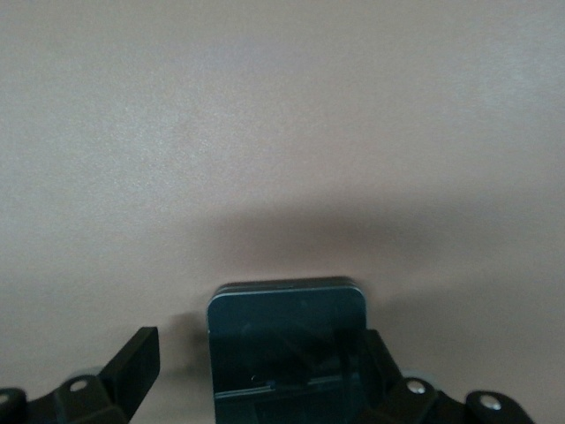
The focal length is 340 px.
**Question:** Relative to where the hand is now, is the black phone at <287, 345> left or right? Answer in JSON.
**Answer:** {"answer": "right"}

